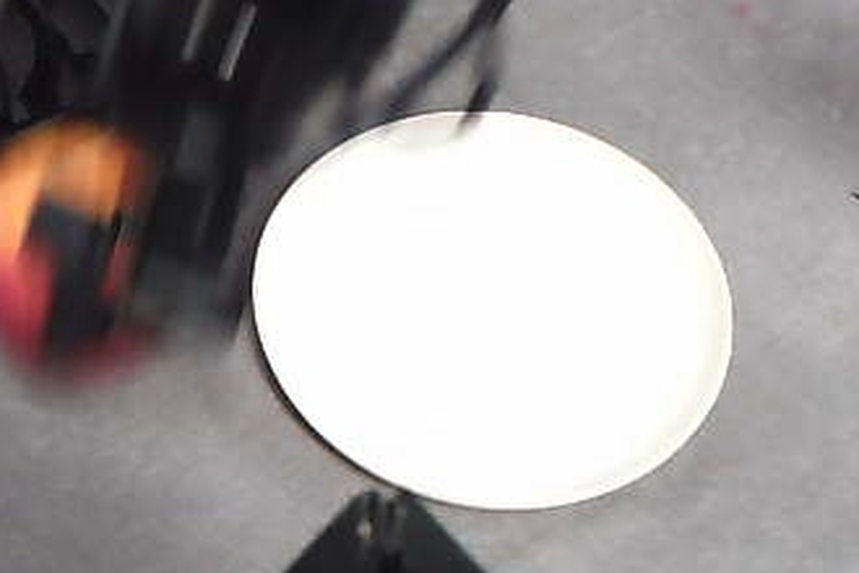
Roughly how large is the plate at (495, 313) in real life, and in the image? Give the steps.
True size ≈ 20.4 cm
Opposite edges: (256, 311), (730, 311)
Apparent size = 730 - 256 = 474 px
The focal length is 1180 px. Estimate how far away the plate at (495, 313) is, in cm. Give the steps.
Depth = focal length × true size / apparent size = 1180 × 20.4 / 474 = 50.8 cm
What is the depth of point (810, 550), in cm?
46.6
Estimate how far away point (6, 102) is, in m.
0.54
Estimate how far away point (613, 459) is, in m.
0.48
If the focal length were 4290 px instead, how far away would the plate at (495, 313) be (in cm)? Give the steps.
Depth = focal length × true size / apparent size = 4290 × 20.4 / 474 = 184.6 cm
